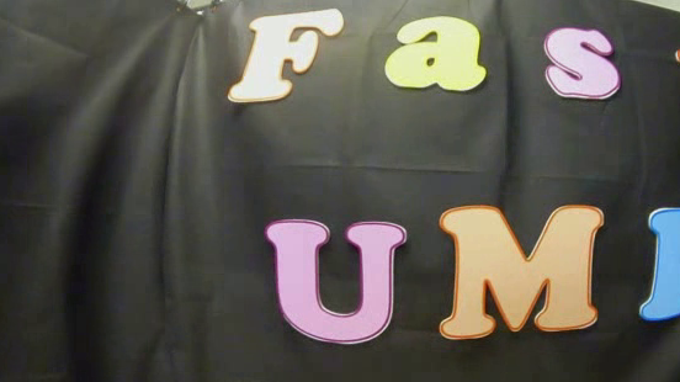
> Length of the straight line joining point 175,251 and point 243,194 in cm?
approx. 25.3 cm
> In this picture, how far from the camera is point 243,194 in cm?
approx. 91.1 cm
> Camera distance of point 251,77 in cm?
approx. 95.6 cm
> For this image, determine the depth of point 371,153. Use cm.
approx. 83.8 cm
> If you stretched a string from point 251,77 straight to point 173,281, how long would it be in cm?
approx. 60.8 cm
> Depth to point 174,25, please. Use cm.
approx. 101.3 cm
